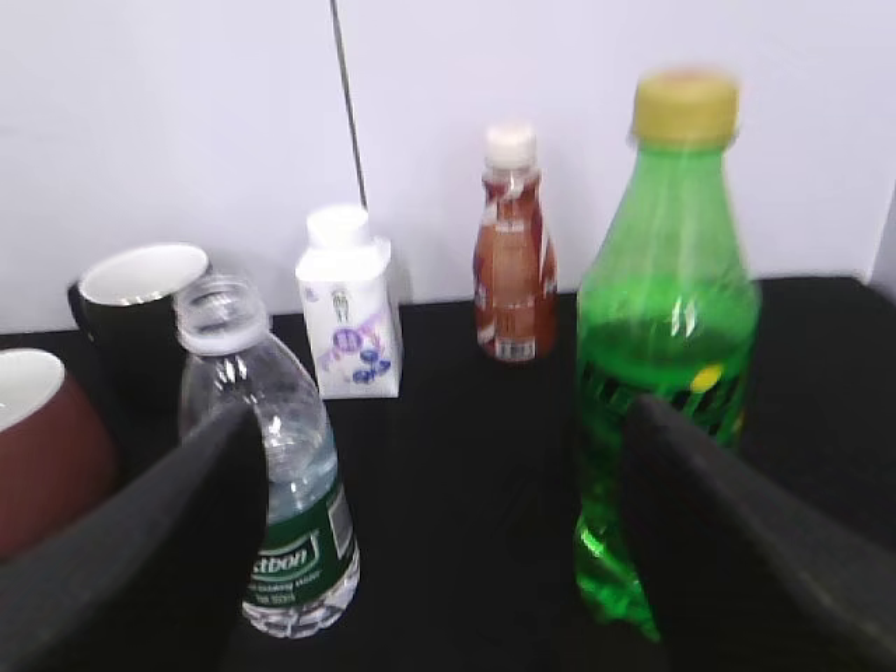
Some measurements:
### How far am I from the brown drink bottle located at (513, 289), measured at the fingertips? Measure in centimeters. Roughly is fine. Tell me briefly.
The brown drink bottle located at (513, 289) lies roughly 31 cm from the fingertips.

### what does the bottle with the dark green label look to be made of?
It looks like clear plastic.

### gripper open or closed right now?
It's open, with the two dark fingers spread well apart.

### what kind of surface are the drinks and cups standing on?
They're on a flat black surface with a whitish wall or panel behind it.

